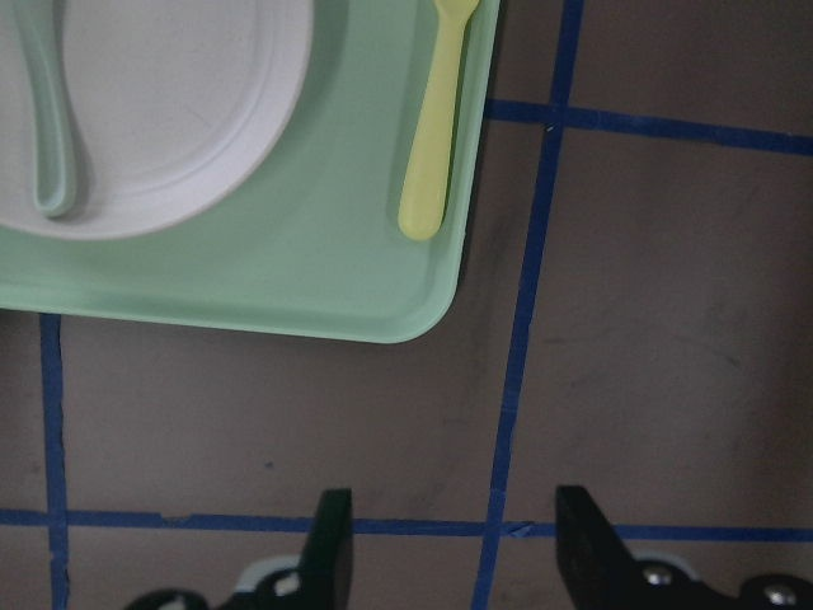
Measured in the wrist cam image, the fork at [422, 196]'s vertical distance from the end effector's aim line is 3.9 inches up.
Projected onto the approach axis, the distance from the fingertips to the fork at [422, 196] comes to 5.4 inches.
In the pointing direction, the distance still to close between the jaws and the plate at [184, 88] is 4.9 inches.
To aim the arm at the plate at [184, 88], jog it 4.5 inches left and 5.7 inches up.
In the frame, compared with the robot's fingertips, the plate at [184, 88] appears higher.
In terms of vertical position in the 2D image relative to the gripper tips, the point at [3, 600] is further down.
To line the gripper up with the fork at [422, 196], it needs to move 0.3 inches left.
